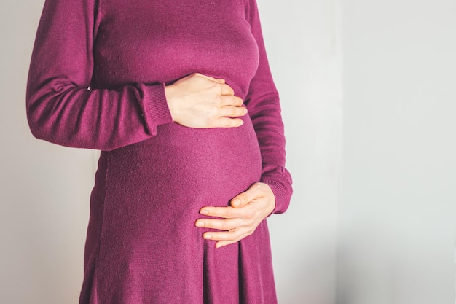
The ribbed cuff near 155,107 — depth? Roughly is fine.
about 130 centimetres
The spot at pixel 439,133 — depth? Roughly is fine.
about 173 centimetres
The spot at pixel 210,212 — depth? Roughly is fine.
about 136 centimetres
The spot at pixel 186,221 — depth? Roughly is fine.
about 134 centimetres
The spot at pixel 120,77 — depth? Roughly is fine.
about 139 centimetres
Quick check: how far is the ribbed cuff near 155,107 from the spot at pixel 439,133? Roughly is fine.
about 78 centimetres
